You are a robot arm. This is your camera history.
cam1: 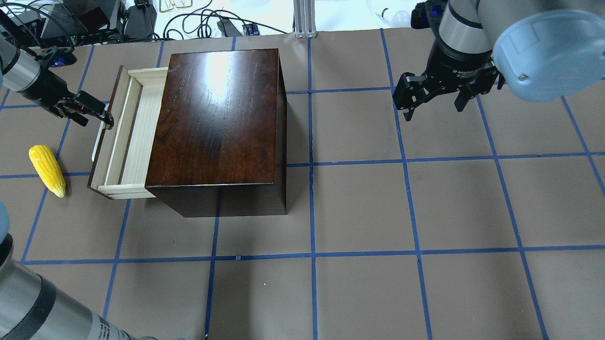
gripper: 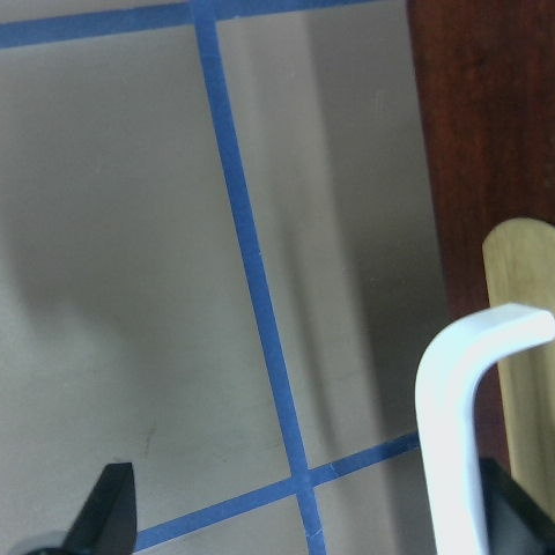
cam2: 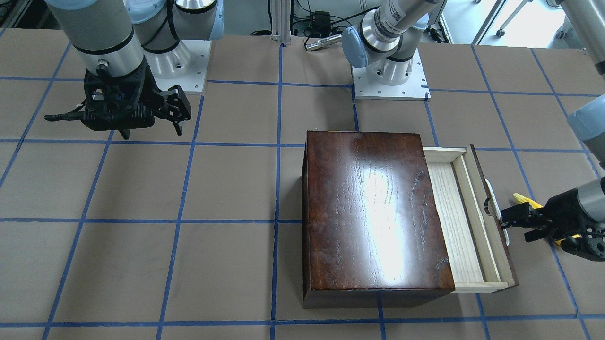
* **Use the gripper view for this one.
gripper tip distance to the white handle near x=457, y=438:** 2.0 inches
